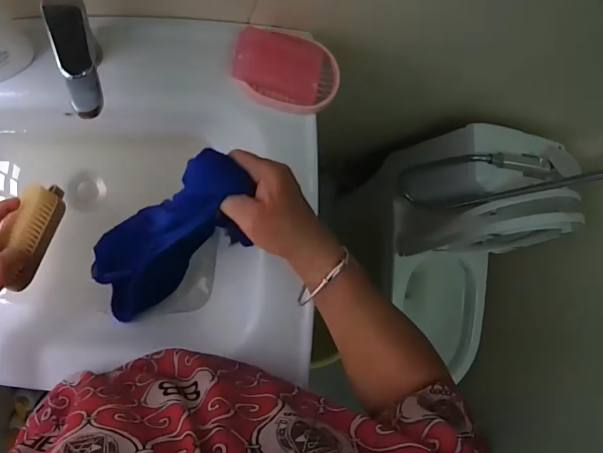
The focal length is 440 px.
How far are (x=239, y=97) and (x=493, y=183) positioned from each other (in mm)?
564

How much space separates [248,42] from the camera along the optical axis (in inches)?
19.51

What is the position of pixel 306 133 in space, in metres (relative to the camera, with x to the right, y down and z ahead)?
(0.009, -0.116, 0.550)

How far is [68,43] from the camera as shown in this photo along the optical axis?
0.332 m

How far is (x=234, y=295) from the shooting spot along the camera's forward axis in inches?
21.90

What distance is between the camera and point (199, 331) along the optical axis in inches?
21.15

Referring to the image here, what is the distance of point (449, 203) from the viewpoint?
0.956 m

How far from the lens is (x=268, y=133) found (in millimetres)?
541

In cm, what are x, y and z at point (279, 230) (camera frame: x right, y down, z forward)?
(-1.8, 0.3, 36.8)

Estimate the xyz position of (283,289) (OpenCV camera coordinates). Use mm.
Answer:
(-21, 77, 543)

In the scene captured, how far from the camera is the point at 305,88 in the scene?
1.730ft

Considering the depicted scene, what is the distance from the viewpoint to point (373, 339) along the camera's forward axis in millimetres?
394

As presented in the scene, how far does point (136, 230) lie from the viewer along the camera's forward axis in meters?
0.489
